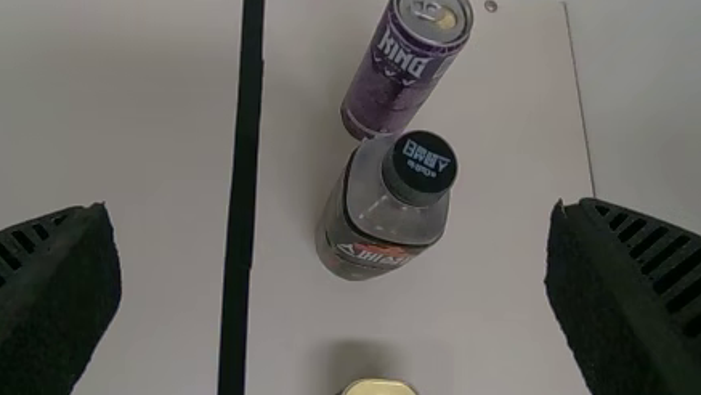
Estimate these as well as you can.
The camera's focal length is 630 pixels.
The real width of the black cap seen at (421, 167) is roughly 4 centimeters.
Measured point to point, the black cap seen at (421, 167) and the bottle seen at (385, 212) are 4 centimeters apart.
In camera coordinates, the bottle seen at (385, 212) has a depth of 37 centimeters.
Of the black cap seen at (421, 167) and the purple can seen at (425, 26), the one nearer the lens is the black cap.
